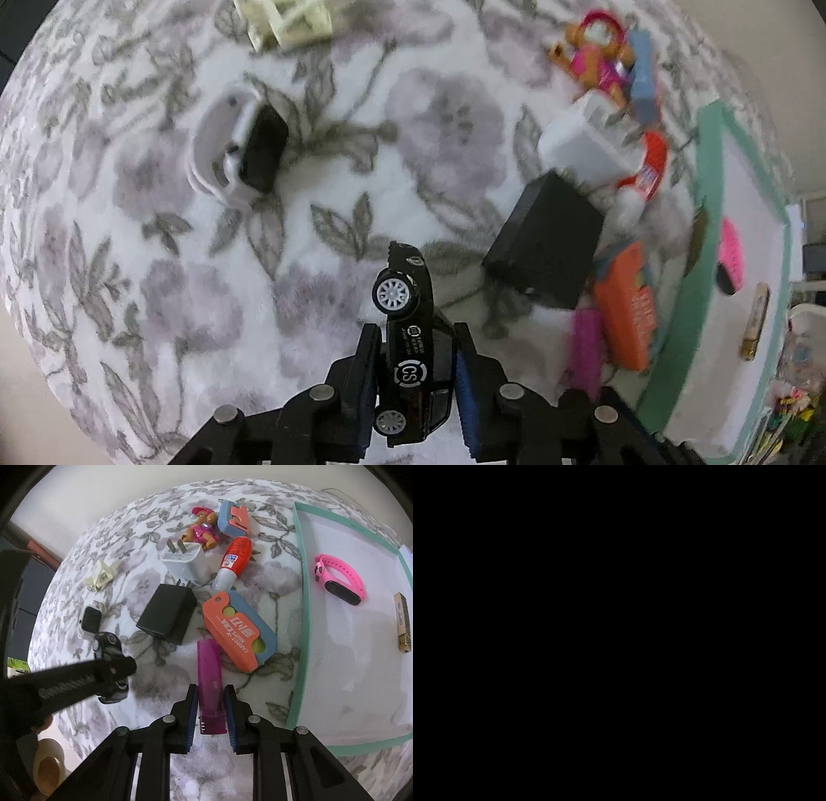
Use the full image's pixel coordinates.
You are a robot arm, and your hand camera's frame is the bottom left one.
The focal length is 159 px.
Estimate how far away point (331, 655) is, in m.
0.114
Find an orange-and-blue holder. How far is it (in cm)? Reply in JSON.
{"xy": [237, 630], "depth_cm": 12.2}
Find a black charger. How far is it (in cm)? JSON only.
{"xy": [168, 615], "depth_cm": 13.3}
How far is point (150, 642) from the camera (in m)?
0.163
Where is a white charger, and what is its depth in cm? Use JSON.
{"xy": [184, 563], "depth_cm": 13.0}
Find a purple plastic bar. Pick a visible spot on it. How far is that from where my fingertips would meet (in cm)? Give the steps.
Where the fingertips would meet: at (210, 690), depth ≈ 12.9 cm
Purple plastic bar: at (208, 666), depth ≈ 12.6 cm
Forward = object depth - fingertip depth = 12.6 - 12.9 = -0.3 cm
Right of the fingertips ≈ -0.2 cm
Down from the fingertips ≈ -2.1 cm
Total distance = √(forward² + right² + down²) = √((-0.3)² + (-0.2)² + (-2.1)²) = 2.1 cm
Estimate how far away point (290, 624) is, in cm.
13.2
